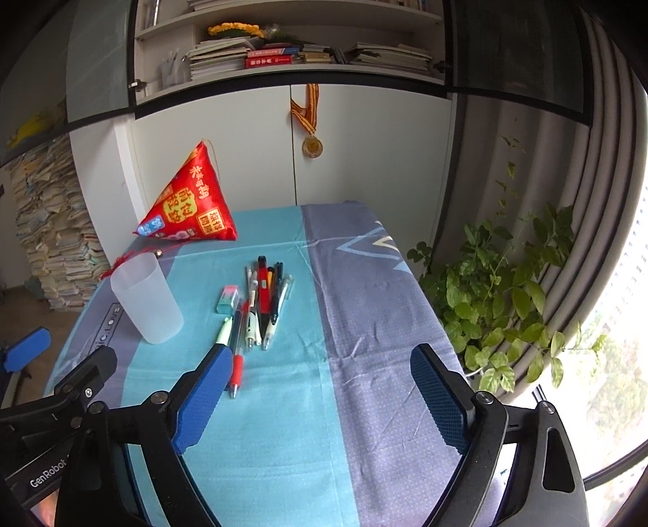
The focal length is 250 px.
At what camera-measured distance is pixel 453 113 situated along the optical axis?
0.612m

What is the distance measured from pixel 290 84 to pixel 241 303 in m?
0.623

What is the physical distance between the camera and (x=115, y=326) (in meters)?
0.278

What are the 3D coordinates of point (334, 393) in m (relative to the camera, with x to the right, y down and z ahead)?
(0.013, 0.114, 0.227)

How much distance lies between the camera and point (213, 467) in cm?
16.0

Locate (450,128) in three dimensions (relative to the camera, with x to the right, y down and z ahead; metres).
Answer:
(0.433, -0.498, 0.648)

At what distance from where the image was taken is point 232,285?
341 mm

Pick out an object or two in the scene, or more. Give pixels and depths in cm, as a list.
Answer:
- pens (263,300): 31.1 cm
- leafy plant (506,292): 48.7 cm

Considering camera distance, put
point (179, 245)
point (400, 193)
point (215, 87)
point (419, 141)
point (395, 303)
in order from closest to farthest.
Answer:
1. point (395, 303)
2. point (179, 245)
3. point (215, 87)
4. point (419, 141)
5. point (400, 193)

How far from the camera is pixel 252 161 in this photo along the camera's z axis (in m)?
0.667

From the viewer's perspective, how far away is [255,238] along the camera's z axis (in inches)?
17.94

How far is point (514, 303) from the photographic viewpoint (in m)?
0.447

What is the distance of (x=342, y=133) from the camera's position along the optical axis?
2.127 feet

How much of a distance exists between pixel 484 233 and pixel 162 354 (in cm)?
65.4

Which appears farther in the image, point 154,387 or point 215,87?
point 215,87

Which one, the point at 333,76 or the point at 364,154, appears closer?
the point at 333,76

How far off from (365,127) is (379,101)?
9.4 centimetres

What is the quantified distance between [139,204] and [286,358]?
0.766 m
